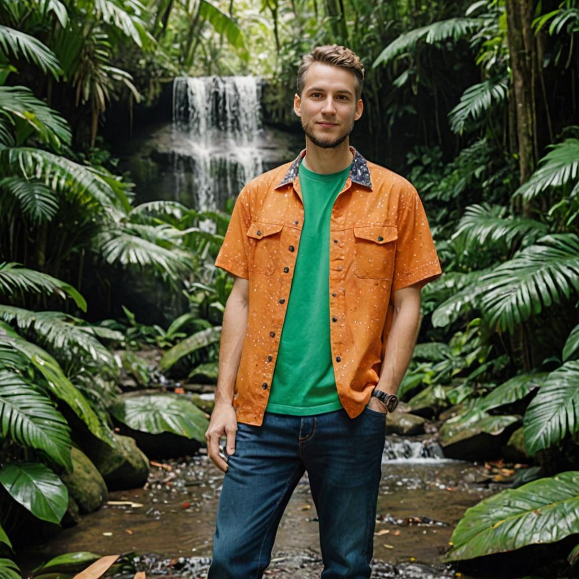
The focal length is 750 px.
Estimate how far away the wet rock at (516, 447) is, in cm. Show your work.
Endpoints: (521, 426), (521, 463)
Real span ≈ 29.7 cm
Span in pixels = 463 - 426 = 37 px
Depth = focal length * real span / span in pixels = 750 * 29.7 / 37 = 602.0 cm
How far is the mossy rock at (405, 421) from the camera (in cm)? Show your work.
Endpoints: (386, 422), (425, 425)
Real span ≈ 37.4 cm
Span in pixels = sqrt((425 - 386)^2 + (425 - 422)^2) = 39 px
Depth = focal length * real span / span in pixels = 750 * 37.4 / 39 = 719.2 cm
